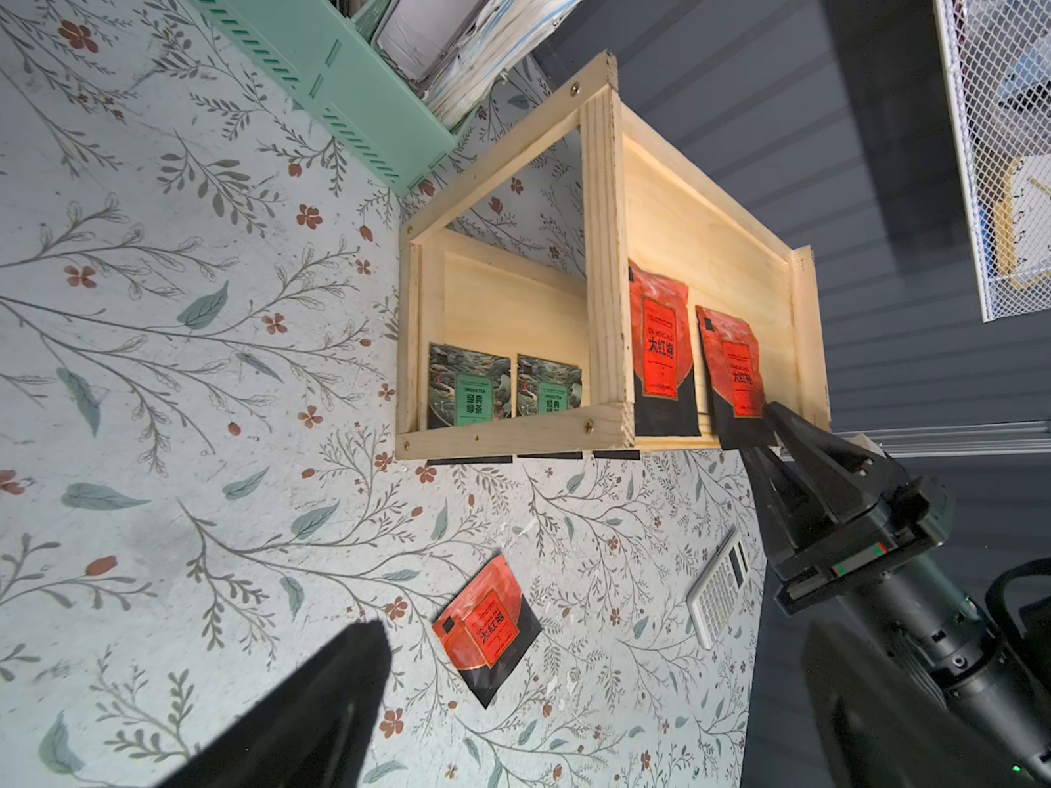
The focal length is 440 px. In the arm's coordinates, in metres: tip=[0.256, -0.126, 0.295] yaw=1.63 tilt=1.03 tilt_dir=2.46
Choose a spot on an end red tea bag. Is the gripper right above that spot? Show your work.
End red tea bag: pixel (488, 628)
Going straight down, the gripper lands at: (257, 548)
Gap right in the picture ≈ 0.171 m
Gap up in the picture ≈ -0.074 m
Picture right, in the arm's axes = (cos(yaw), sin(yaw)) = (cos(1.63), sin(1.63)) = (-0.059, 0.998)
Picture up, in the arm's axes = (-sin(yaw), cos(yaw)) = (-0.998, -0.059)
Move = gap right × picture right + gap up × picture up = 0.171 × (-0.059, 0.998) + (-0.074) × (-0.998, -0.059) = (0.064, 0.175) m
Target = tip + move = (0.256, -0.126) + (0.064, 0.175) = (0.320, 0.049) m
Distance to move = √(0.064² + 0.175²) = 0.186 m
Lined up (within 0.02 m)? 0.186 ≥ 0.02, so no
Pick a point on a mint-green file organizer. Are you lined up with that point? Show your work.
Mint-green file organizer: pixel (295, 37)
Going straight down, the gripper lands at: (257, 548)
Gap right in the picture ≈ -0.031 m, ignoring height (the point only appears right of the landing spot because of the viewpoint)
Gap up in the picture ≈ 0.298 m
Picture right, in the arm's axes = (cos(yaw), sin(yaw)) = (cos(1.63), sin(1.63)) = (-0.059, 0.998)
Picture up, in the arm's axes = (-sin(yaw), cos(yaw)) = (-0.998, -0.059)
Move = gap right × picture right + gap up × picture up = -0.031 × (-0.059, 0.998) + 0.298 × (-0.998, -0.059) = (-0.296, -0.049) m
Target = tip + move = (0.256, -0.126) + (-0.296, -0.049) = (-0.040, -0.175) m
Distance to move = √((-0.296)² + (-0.049)²) = 0.300 m
Lined up (within 0.02 m)? 0.300 ≥ 0.02, so no
